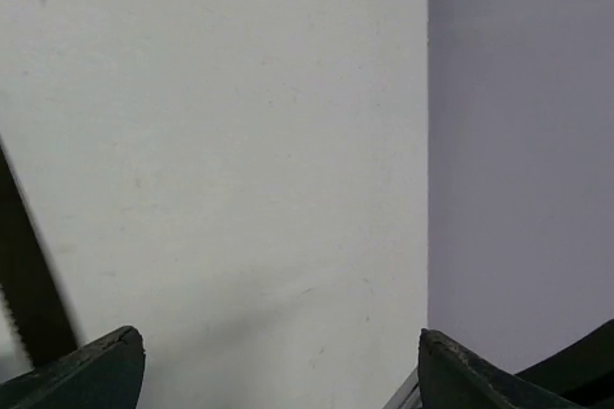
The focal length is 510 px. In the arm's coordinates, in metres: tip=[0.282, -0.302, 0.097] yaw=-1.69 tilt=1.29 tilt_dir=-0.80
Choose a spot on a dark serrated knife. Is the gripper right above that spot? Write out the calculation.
Dark serrated knife: at (41, 322)
Going straight down, the gripper lands at: (71, 324)
Offset right in the image ~ -0.013 m
Offset up in the image ~ 0.002 m
Image right, in the arm's axes = (cos(yaw), sin(yaw)) = (cos(-1.69), sin(-1.69)) = (-0.119, -0.993)
Image up, in the arm's axes = (-sin(yaw), cos(yaw)) = (0.993, -0.119)
Move = offset right * image right + offset up * image up = -0.013 * (-0.119, -0.993) + 0.002 * (0.993, -0.119) = (0.004, 0.013) m
Target = tip + move = (0.282, -0.302) + (0.004, 0.013) = (0.286, -0.289) m
Distance to move = sqrt(0.004**2 + 0.013**2) = 0.014 m
Lined up (within 0.02 m)? 0.014 < 0.02, so yes
